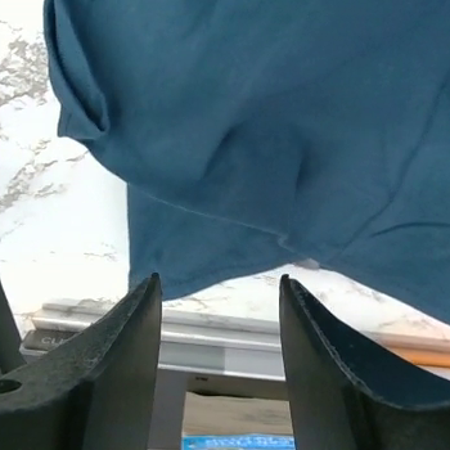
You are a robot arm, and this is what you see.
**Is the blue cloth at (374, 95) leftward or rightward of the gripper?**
right

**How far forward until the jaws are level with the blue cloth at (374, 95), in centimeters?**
9.5 centimeters

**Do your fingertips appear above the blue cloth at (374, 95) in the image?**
no

